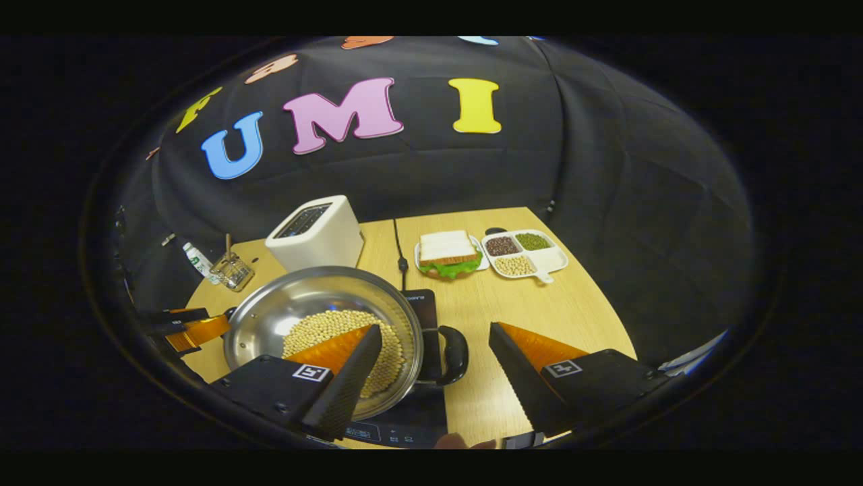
Question: If the white toaster is to end up where the sandwich is now, must it go left or right in the camera view?
Answer: right

Question: Placing cropped thumbnails of the sandwich and the white toaster side by side in their original left-to-right order, which would be at the left end, the sandwich or the white toaster?
Answer: the white toaster

